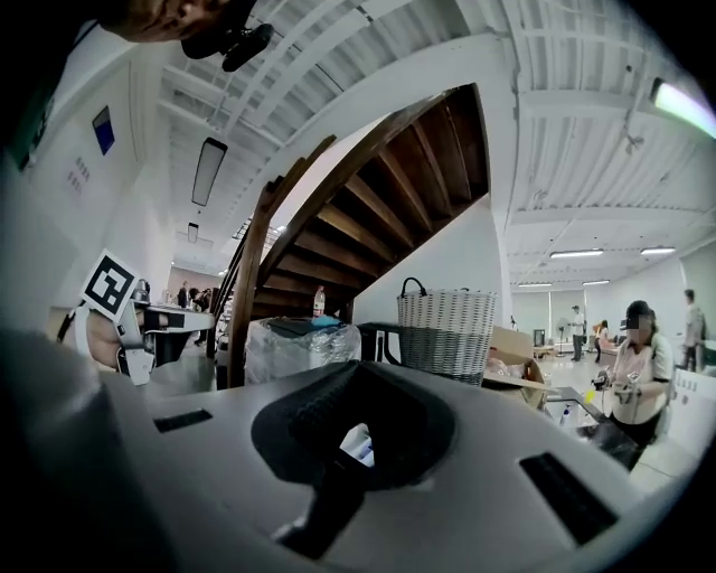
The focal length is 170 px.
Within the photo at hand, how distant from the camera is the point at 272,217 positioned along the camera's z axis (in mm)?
1518

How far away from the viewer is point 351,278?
6.851 ft

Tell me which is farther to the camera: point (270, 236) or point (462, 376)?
point (270, 236)

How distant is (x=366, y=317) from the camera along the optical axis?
2220 mm

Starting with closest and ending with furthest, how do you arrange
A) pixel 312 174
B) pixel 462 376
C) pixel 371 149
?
pixel 462 376 < pixel 371 149 < pixel 312 174

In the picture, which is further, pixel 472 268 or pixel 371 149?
pixel 472 268

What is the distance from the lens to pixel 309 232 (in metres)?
1.31

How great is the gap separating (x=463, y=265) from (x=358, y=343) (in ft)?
4.53

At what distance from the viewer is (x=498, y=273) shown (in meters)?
1.44

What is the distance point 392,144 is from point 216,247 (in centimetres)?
519.3

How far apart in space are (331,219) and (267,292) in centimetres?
107.0

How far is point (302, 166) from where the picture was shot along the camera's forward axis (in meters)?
1.16

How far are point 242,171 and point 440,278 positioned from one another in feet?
8.72

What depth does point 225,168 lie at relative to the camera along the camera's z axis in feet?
4.89

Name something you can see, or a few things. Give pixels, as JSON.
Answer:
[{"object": "drawer", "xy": [358, 442]}]

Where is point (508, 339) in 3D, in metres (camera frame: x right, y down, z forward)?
(1.321, 0.531, 1.169)

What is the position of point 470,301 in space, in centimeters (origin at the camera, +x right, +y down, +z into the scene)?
(35.3, 6.9, 48.2)

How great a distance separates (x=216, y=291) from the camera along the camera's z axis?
2.54 metres
